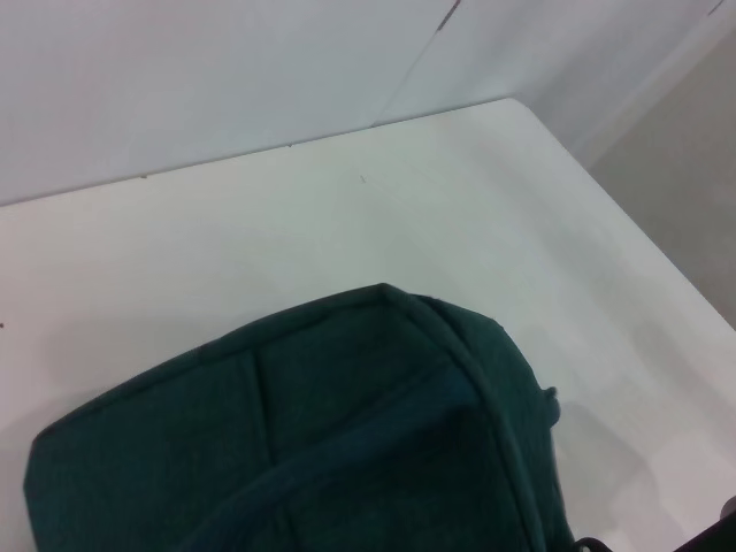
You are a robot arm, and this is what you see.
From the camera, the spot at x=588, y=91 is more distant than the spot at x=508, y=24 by 41.0 cm.
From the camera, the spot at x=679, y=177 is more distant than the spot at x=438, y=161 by 90.8 cm.
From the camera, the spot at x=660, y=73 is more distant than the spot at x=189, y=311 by 84.4 cm.
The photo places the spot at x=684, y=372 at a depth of 66.0 cm.
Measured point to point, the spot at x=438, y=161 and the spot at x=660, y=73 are 80.2 cm apart.
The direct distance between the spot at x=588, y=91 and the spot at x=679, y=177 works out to 64.5 cm.
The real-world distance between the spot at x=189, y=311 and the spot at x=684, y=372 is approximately 47.8 cm.
